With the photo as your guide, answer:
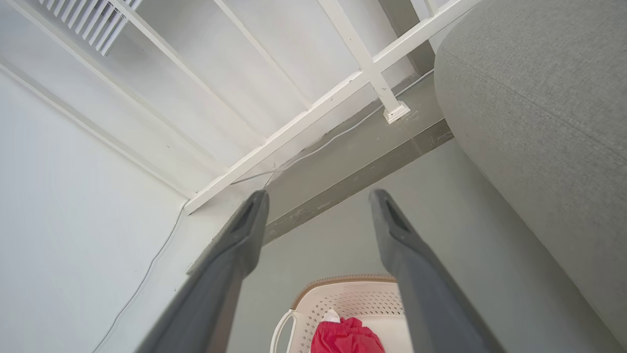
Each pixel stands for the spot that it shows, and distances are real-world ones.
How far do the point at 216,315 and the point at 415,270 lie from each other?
5.4 centimetres

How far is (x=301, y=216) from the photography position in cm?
87.1

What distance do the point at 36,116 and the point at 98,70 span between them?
0.891ft

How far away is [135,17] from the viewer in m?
0.61

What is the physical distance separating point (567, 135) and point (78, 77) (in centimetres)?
115.4

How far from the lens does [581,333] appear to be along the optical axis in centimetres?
32.8

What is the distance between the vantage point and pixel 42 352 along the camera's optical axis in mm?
803

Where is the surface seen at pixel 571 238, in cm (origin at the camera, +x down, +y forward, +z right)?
(5.8, 23.4, 24.2)

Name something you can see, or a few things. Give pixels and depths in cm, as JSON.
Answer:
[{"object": "basket", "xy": [352, 304], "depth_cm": 51.8}]

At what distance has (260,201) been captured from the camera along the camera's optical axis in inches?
3.91

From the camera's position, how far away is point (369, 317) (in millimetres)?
527

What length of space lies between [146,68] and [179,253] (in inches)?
28.29

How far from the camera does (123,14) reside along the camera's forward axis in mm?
620

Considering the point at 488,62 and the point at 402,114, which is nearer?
the point at 488,62

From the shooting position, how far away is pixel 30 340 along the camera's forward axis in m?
0.78

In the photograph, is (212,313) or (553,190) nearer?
(212,313)

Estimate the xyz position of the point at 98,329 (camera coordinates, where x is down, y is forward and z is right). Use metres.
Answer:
(0.569, 0.901, -0.796)

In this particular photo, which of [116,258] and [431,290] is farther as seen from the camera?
[116,258]
